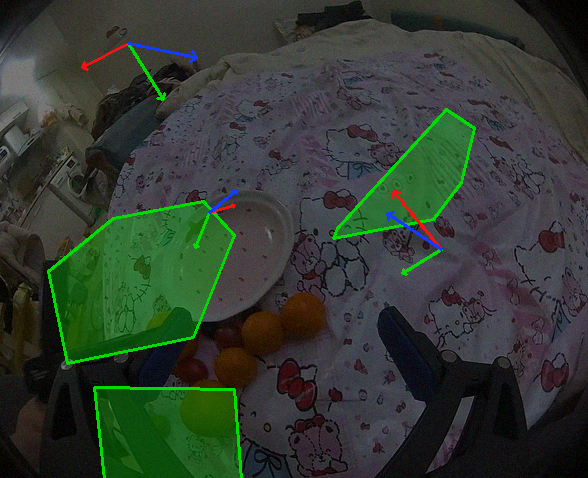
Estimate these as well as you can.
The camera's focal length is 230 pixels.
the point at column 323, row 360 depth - 189 mm
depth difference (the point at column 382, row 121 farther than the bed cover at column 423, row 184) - 92 mm
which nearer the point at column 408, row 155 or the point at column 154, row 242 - The point at column 408, row 155
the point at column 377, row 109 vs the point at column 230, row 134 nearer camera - The point at column 377, row 109
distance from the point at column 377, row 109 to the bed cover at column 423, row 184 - 212 mm
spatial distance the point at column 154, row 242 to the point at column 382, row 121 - 457 mm
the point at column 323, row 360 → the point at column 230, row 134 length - 458 mm
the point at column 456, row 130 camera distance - 258 mm
